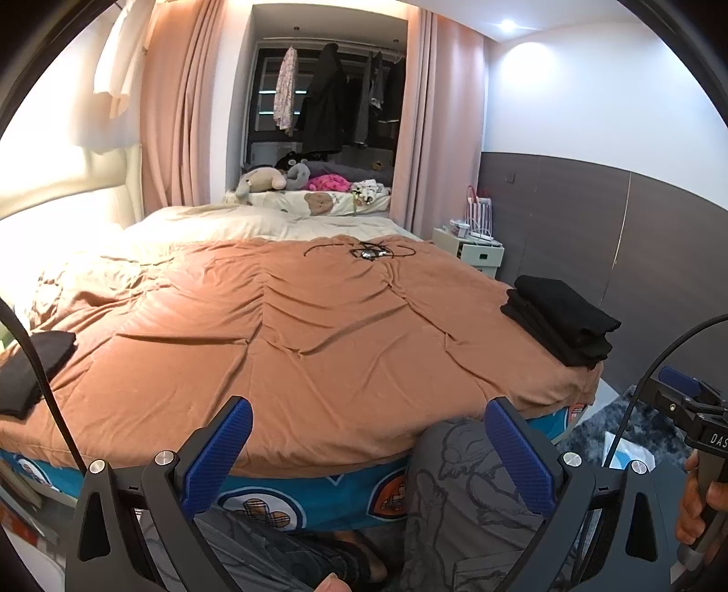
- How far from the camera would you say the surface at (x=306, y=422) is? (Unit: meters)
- ~0.38 m
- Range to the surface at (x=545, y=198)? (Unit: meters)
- ~1.43 m
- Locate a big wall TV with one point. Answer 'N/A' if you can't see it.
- N/A
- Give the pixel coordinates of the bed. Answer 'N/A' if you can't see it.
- (x=318, y=327)
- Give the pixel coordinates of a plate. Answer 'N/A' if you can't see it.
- N/A
